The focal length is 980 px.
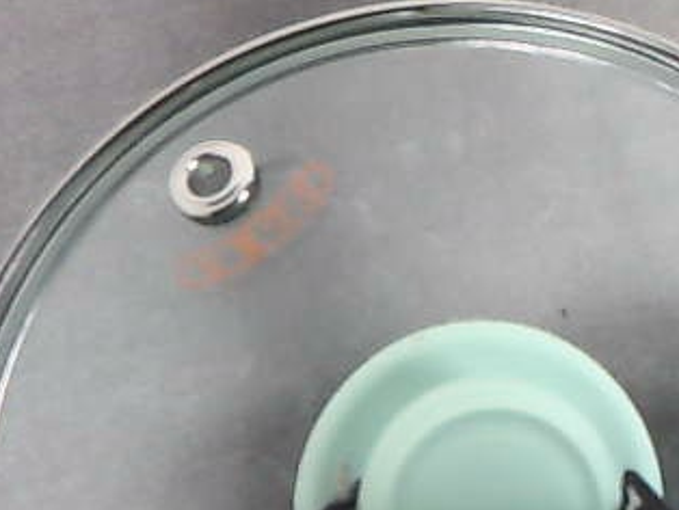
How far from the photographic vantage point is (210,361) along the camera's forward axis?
0.365 metres

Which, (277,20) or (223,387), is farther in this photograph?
(277,20)

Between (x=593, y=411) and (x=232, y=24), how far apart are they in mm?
321

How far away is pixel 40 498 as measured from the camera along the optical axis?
1.171 feet

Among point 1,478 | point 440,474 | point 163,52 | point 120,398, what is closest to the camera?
point 440,474

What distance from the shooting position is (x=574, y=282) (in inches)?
14.48

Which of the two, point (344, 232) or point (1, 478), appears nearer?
point (1, 478)

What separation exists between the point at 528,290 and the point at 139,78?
17.3cm

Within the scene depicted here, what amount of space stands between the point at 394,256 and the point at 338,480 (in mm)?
254

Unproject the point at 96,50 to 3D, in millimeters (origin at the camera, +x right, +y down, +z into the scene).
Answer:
(-93, -80, 406)

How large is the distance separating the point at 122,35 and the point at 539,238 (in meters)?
0.182

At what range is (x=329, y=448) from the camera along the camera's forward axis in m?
0.118

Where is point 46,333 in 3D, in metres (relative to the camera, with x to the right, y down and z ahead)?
(-0.044, 0.012, 0.160)

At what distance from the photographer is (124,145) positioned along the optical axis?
16.1 centimetres

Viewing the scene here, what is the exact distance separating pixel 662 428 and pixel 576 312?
0.055m

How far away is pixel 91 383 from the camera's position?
363 millimetres

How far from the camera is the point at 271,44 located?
0.531 feet

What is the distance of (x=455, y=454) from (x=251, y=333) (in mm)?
263

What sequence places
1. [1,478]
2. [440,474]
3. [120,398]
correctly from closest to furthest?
[440,474] < [1,478] < [120,398]

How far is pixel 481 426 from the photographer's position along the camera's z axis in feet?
0.347

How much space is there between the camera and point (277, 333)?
365mm

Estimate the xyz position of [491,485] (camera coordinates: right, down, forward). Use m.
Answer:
(0.016, 0.025, 0.104)

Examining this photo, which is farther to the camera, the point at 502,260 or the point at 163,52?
the point at 163,52
